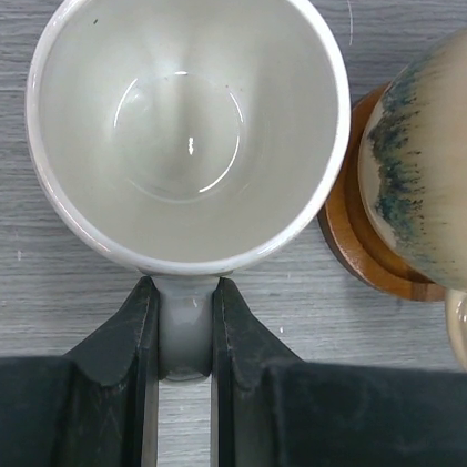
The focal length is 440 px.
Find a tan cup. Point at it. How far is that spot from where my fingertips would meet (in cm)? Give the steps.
Where the fingertips would meet: pixel (182, 287), depth ≈ 14.9 cm
Tan cup: pixel (450, 159), depth ≈ 12.6 cm
Ahead = object depth − fingertip depth = 12.6 − 14.9 = -2.3 cm
Right of the fingertips ≈ 7.9 cm
Down from the fingertips ≈ -4.0 cm
Total distance = √(ahead² + right² + down²) = √((-2.3)² + 7.9² + (-4.0)²) = 9.1 cm
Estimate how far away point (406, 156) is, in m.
0.14
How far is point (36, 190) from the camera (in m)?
0.20
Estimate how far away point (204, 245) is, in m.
0.12
